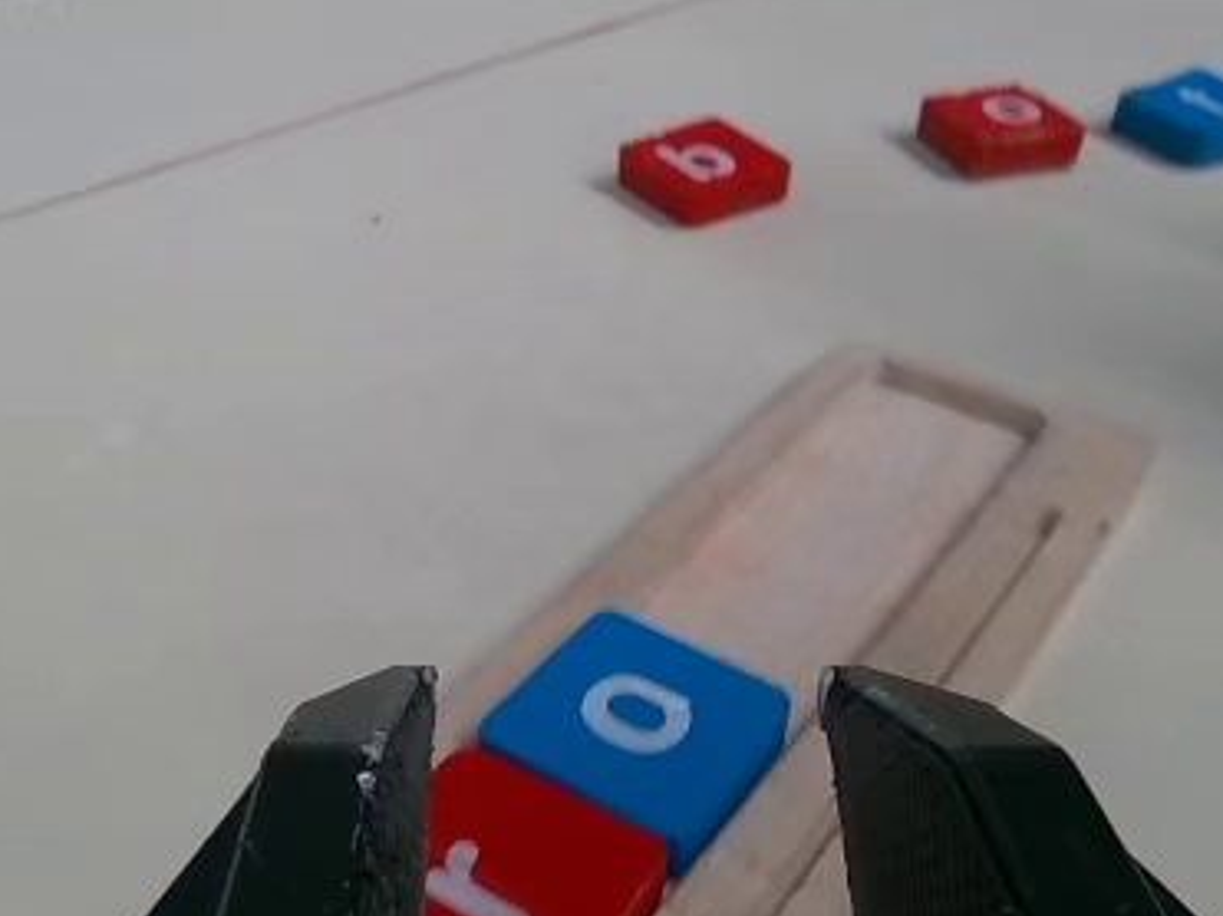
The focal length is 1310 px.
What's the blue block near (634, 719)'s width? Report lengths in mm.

32

